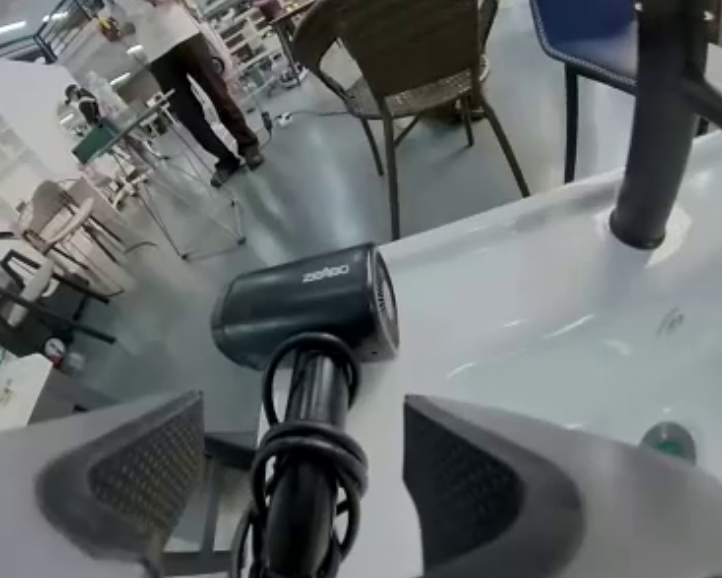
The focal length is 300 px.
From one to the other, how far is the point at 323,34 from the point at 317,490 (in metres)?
0.684

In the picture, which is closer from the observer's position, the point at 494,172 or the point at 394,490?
the point at 394,490

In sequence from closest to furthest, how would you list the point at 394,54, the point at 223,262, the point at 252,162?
1. the point at 394,54
2. the point at 223,262
3. the point at 252,162

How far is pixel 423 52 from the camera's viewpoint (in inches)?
19.63

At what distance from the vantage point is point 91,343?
3.985 feet

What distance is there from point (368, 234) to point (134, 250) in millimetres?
1719

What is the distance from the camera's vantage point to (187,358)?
37.49 inches

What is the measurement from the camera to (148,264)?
4.834 ft

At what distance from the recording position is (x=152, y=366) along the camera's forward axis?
98.7 cm

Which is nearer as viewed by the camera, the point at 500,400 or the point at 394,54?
the point at 500,400

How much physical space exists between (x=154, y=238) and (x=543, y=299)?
208.9cm

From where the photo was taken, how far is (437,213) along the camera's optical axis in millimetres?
927

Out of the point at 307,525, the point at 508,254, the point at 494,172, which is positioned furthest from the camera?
the point at 494,172

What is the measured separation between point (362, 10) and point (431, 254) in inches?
19.60

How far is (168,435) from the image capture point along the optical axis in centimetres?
6.9

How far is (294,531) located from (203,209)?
1.873 m

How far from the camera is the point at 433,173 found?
3.412 ft

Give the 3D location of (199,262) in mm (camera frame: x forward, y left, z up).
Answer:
(1281, 765, 117)

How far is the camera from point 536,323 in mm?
185

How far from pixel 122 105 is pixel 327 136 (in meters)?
1.108

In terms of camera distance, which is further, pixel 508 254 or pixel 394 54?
pixel 394 54

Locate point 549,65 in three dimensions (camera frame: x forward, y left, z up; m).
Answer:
(1.221, -1.040, 1.105)

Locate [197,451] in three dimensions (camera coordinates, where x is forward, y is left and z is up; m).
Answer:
(0.085, 0.052, -0.056)
